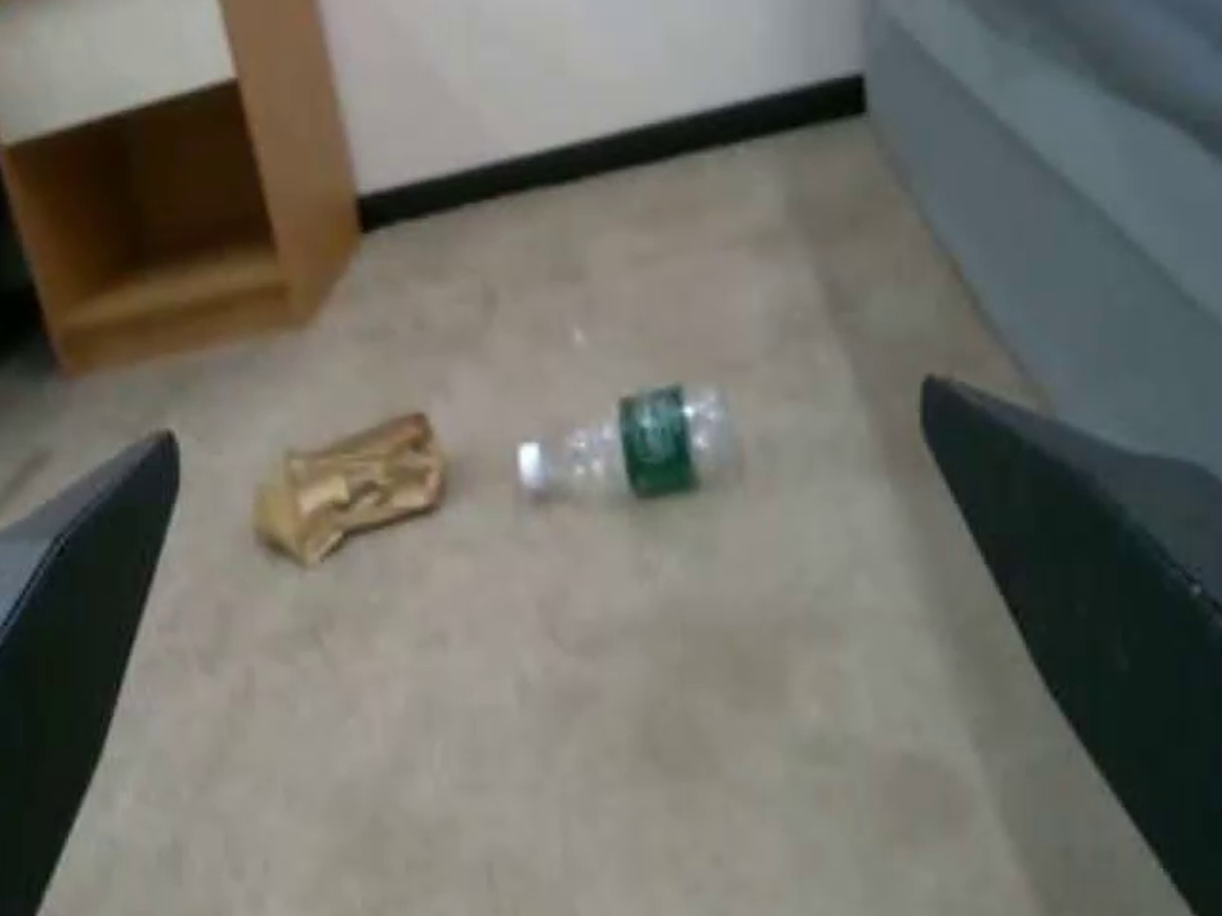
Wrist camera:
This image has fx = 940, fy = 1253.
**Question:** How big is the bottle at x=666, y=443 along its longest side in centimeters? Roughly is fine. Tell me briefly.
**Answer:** I'd put the bottle at x=666, y=443 at 18 centimetres.

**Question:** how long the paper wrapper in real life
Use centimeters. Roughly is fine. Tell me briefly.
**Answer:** It's 18 centimetres long.

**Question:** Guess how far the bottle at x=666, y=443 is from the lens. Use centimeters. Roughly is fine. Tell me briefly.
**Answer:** 76 centimetres from the camera.

